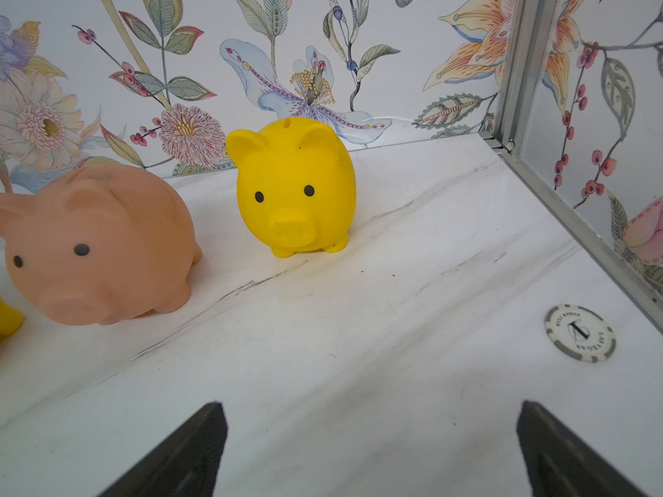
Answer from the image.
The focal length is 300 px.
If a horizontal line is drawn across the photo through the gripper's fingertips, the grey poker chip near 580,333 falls above it.
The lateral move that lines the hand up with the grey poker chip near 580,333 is 14.1 centimeters right.
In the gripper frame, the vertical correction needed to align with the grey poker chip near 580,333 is 5.0 centimeters down.
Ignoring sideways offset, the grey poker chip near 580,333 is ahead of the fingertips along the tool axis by 9.8 centimeters.
